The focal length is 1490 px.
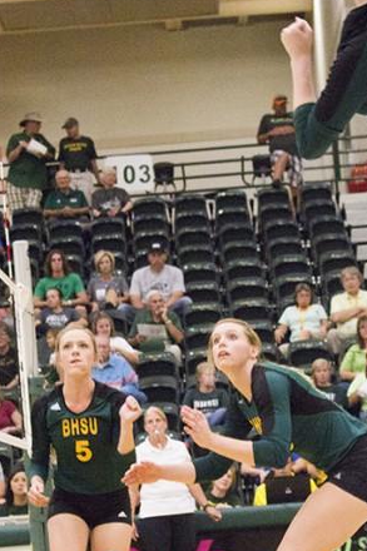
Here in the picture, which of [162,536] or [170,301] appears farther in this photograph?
[170,301]

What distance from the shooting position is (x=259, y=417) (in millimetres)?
5931

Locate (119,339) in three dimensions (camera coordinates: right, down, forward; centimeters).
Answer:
(-57, 57, 1323)

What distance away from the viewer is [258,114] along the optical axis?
28394 mm

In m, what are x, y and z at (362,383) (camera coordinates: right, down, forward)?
(1.57, 0.95, 13.03)

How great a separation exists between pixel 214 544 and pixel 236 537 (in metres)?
0.18

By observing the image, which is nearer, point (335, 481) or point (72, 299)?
point (335, 481)

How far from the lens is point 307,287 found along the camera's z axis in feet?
50.0

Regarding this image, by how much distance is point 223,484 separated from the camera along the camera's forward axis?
1256cm

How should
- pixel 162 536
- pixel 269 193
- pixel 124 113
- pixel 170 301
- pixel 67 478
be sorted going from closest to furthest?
1. pixel 67 478
2. pixel 162 536
3. pixel 170 301
4. pixel 269 193
5. pixel 124 113

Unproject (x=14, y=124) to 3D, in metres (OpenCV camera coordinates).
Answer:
(-3.22, -2.88, 28.52)

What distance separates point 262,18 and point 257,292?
1357 cm

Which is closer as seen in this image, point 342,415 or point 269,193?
point 342,415

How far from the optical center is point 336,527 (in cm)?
578

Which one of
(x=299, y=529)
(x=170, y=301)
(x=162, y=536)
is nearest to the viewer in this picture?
(x=299, y=529)

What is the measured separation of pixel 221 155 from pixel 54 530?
20.7 meters

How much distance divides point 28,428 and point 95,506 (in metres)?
2.01

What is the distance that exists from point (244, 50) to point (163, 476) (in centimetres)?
2366

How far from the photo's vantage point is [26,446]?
8.76m

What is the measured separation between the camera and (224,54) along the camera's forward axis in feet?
94.8

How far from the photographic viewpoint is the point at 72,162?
19753mm

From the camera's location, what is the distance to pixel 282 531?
11.7 metres

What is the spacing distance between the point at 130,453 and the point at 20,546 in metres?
4.34
